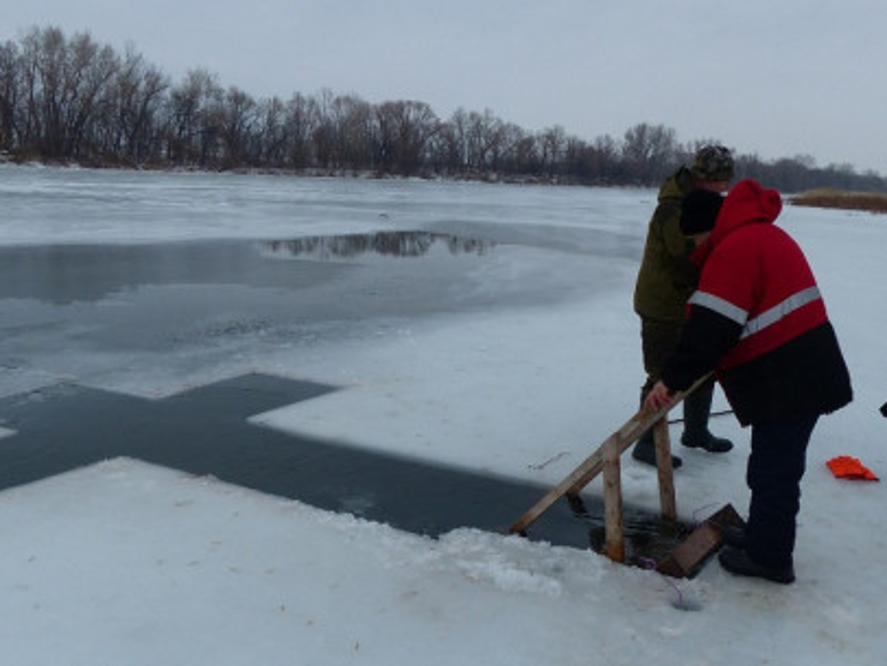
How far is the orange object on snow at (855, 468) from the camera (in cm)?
474.2
